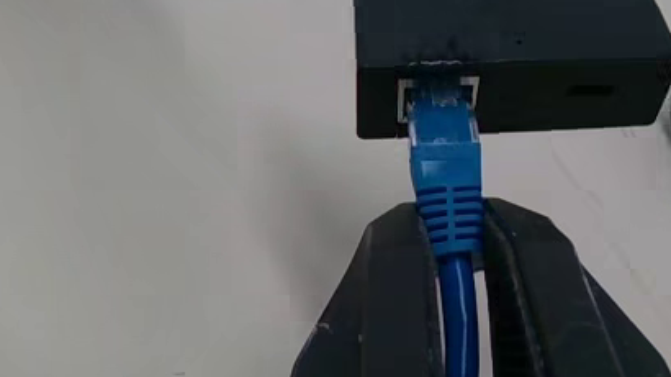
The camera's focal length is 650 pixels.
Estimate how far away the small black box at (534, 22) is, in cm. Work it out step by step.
Physical size ≈ 5.5 cm
Edges: (355, 29), (661, 18)
Apparent size = √((661 − 355)² + (29 − 18)²) = 306 px
Depth = focal length × physical size / apparent size = 650 × 5.5 / 306 = 11.7 cm
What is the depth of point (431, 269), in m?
0.078
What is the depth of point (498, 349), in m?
0.080
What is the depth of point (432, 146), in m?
0.103
